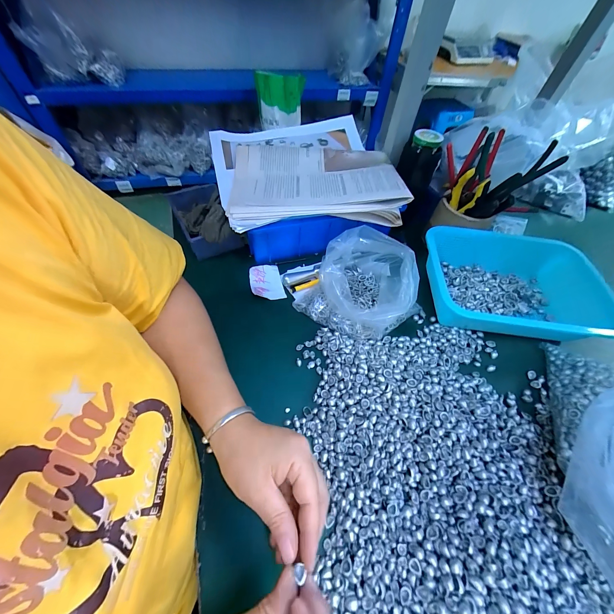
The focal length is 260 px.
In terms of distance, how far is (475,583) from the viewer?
23.7 centimetres

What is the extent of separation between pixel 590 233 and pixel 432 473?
0.704 metres

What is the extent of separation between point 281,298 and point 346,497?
11.00 inches

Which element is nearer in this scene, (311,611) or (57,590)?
(57,590)

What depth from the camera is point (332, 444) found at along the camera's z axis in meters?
0.308

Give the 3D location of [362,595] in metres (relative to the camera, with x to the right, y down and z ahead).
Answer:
(0.050, 0.262, 0.238)

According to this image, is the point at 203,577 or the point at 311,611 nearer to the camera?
the point at 311,611

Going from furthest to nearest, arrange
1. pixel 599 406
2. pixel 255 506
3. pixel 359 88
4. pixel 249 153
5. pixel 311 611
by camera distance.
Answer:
1. pixel 359 88
2. pixel 249 153
3. pixel 599 406
4. pixel 255 506
5. pixel 311 611

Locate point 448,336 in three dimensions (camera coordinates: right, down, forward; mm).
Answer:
(217, 45, 401)

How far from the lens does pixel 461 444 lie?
30.9cm

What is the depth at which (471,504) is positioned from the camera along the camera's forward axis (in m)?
0.278

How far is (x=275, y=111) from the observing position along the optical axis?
1896 millimetres

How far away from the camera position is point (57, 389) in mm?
145

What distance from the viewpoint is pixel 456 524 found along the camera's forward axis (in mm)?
269

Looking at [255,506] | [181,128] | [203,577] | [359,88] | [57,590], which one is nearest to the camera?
[57,590]

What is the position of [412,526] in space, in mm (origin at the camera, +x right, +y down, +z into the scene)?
(107, 224, 268)

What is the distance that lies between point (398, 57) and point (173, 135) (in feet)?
5.820

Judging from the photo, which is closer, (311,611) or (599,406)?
(311,611)

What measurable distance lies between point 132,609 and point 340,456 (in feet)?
0.660

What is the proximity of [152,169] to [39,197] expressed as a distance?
2303mm

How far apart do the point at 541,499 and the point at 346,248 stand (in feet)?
1.246

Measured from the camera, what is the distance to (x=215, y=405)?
24.6 centimetres

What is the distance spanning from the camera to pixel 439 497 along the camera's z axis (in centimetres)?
28.4
